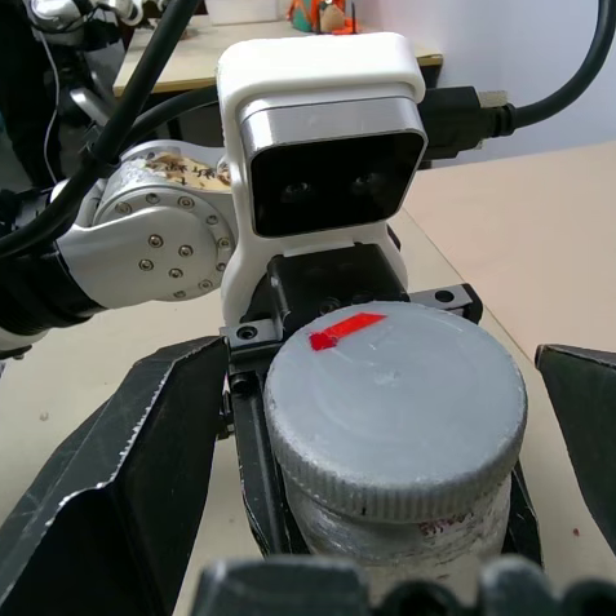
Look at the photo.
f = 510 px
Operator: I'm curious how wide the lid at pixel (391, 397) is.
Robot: ~4.1 cm
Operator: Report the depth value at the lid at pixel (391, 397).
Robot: ~8.4 cm
